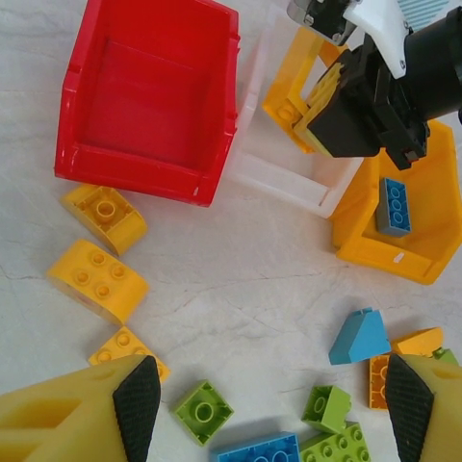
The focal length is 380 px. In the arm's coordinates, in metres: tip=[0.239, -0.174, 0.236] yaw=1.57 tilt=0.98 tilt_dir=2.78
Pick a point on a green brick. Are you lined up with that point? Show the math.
Green brick: at (203, 411)
Where the gripper would land if lowered vertically: (130, 397)
Offset right in the picture: about 0.048 m
Offset up in the picture: about -0.009 m
Picture right, in the arm's axes = (cos(yaw), sin(yaw)) = (cos(1.57), sin(1.57)) = (0.001, 1.000)
Picture up, in the arm's axes = (-sin(yaw), cos(yaw)) = (-1.000, 0.001)
Move = offset right * picture right + offset up * picture up = 0.048 * (0.001, 1.000) + (-0.009) * (-1.000, 0.001) = (0.009, 0.048) m
New position = tip + move = (0.239, -0.174) + (0.009, 0.048) = (0.248, -0.126) m
Length of the move = sqrt(0.009^2 + 0.048^2) = 0.049 m
Lined up (within 0.02 m)? 0.049 >= 0.02, so no
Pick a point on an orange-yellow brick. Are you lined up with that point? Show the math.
Orange-yellow brick: at (89, 274)
Where the gripper would land if lowered vertically: (130, 397)
Offset right in the picture: about -0.043 m
Offset up in the picture: about 0.074 m
Picture right, in the arm's axes = (cos(yaw), sin(yaw)) = (cos(1.57), sin(1.57)) = (0.001, 1.000)
Picture up, in the arm's axes = (-sin(yaw), cos(yaw)) = (-1.000, 0.001)
Move = offset right * picture right + offset up * picture up = -0.043 * (0.001, 1.000) + 0.074 * (-1.000, 0.001) = (-0.074, -0.043) m
New position = tip + move = (0.239, -0.174) + (-0.074, -0.043) = (0.165, -0.217) m
Length of the move = sqrt((-0.074)^2 + (-0.043)^2) = 0.086 m
Lined up (within 0.02 m)? 0.086 >= 0.02, so no
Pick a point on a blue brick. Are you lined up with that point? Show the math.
Blue brick: at (362, 341)
Where the gripper would land if lowered vertically: (130, 397)
Offset right in the picture: about 0.184 m
Offset up in the picture: about 0.046 m
Picture right, in the arm's axes = (cos(yaw), sin(yaw)) = (cos(1.57), sin(1.57)) = (0.001, 1.000)
Picture up, in the arm's axes = (-sin(yaw), cos(yaw)) = (-1.000, 0.001)
Move = offset right * picture right + offset up * picture up = 0.184 * (0.001, 1.000) + 0.046 * (-1.000, 0.001) = (-0.046, 0.184) m
New position = tip + move = (0.239, -0.174) + (-0.046, 0.184) = (0.193, 0.010) m
Length of the move = sqrt((-0.046)^2 + 0.184^2) = 0.190 m
Lined up (within 0.02 m)? 0.190 >= 0.02, so no
